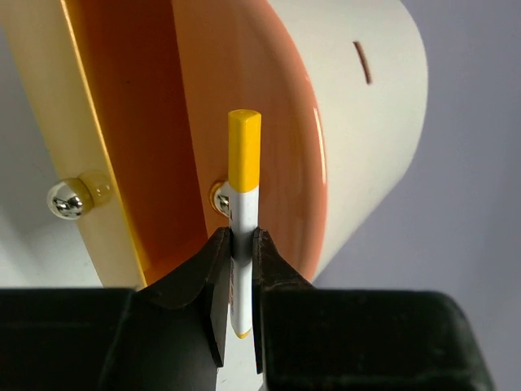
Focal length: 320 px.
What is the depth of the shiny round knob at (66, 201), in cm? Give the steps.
Actual size ≈ 2.1 cm
Opposite edges: (52, 211), (86, 188)
Apparent size = √((86 - 52)² + (211 - 188)²) = 41 px
Distance = focal length · actual size / apparent size = 320 · 2.1 / 41 = 16.4 cm
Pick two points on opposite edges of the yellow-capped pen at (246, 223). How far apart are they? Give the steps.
Actual size ≈ 1.2 cm
Opposite edges: (230, 223), (257, 224)
Apparent size = √((257 - 230)² + (224 - 223)²) = 27 px
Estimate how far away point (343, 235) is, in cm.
18.8
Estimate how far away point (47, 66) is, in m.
0.146
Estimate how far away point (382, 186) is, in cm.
22.5
